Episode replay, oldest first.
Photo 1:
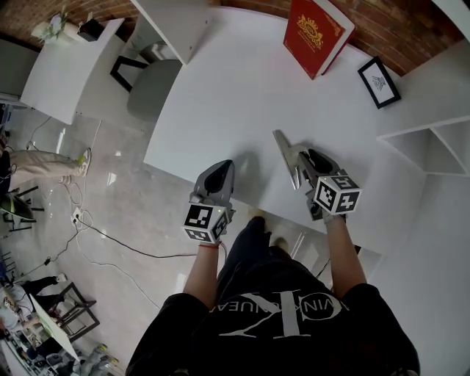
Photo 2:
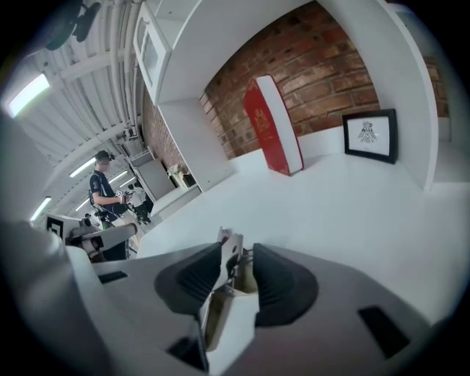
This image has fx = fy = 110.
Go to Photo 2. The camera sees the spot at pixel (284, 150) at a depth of 25.6 cm.
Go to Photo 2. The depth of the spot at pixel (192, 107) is 50.3 cm.
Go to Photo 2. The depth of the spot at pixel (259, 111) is 27.2 cm.
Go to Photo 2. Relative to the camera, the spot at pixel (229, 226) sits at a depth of 22.2 cm.
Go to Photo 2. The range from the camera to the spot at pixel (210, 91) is 52.3 cm.
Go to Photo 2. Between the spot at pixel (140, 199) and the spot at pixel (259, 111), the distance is 397.4 cm.
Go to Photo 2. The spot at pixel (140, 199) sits 277.3 cm from the camera.
